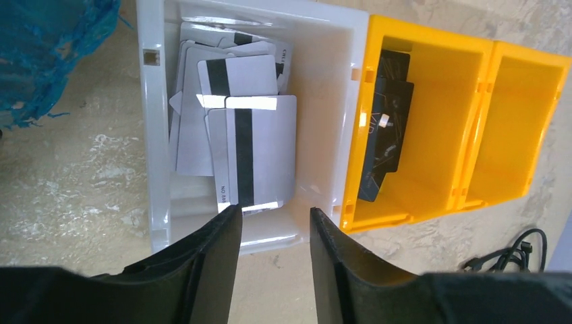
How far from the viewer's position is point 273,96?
211mm

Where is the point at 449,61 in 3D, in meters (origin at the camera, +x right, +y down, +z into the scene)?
(0.129, -0.083, 0.232)

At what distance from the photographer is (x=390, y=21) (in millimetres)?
171

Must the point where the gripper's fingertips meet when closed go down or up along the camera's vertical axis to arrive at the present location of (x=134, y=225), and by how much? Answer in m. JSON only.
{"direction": "down", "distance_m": 0.023}

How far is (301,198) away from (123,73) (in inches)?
6.03

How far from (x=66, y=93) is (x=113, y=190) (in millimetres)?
71

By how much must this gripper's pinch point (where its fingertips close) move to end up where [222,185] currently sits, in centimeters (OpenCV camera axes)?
(-4.3, -0.9, 6.8)

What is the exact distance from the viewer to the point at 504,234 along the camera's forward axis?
0.477 meters

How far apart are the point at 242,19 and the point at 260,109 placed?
0.210ft

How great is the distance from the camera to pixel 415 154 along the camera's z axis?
274mm

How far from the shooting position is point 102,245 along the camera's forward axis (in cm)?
21.6

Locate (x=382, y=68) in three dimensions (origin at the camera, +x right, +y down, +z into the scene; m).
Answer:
(0.078, -0.082, 0.246)

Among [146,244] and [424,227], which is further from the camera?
[424,227]

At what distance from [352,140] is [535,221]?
526mm

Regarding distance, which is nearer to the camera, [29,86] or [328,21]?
[29,86]

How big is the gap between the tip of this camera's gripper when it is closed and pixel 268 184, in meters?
0.085

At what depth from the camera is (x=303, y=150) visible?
0.223m

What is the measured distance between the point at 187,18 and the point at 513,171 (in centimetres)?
34.5

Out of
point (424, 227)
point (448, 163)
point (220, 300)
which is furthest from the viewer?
point (424, 227)

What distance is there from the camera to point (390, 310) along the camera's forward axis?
45 mm

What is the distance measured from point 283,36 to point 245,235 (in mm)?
149

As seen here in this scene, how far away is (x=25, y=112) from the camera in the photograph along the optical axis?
0.113 meters

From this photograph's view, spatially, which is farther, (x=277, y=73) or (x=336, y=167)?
(x=277, y=73)

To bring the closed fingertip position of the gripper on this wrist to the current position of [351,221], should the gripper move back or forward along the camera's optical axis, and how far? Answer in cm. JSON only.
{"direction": "forward", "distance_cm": 5.7}

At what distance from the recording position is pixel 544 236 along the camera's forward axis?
20.49 inches

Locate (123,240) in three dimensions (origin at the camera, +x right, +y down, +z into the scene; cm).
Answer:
(-12.9, 5.9, 22.2)

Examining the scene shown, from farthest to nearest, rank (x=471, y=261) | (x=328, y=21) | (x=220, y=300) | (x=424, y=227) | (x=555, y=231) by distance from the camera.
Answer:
(x=555, y=231), (x=471, y=261), (x=424, y=227), (x=328, y=21), (x=220, y=300)
